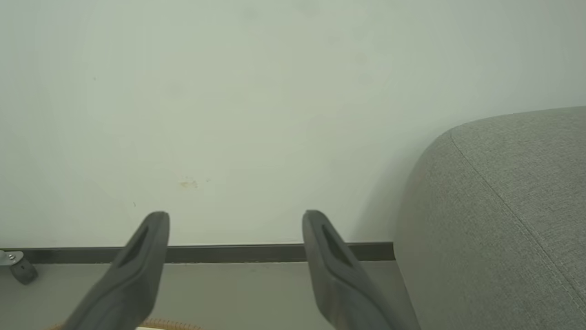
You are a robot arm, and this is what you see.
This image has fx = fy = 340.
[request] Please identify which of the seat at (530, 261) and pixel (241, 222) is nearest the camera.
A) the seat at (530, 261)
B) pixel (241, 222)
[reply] A) the seat at (530, 261)
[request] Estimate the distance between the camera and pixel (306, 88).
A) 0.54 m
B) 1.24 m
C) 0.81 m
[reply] A) 0.54 m
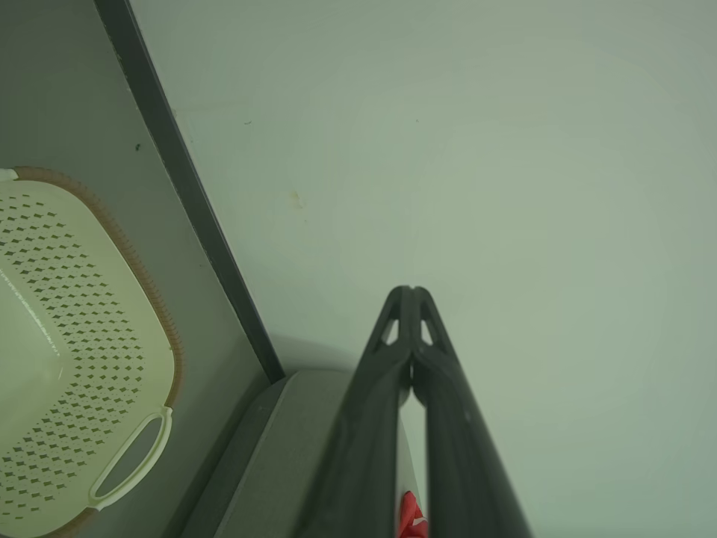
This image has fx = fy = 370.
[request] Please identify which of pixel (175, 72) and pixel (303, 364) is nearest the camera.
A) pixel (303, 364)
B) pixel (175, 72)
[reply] B) pixel (175, 72)
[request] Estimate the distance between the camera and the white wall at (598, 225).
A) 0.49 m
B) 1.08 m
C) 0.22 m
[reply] A) 0.49 m
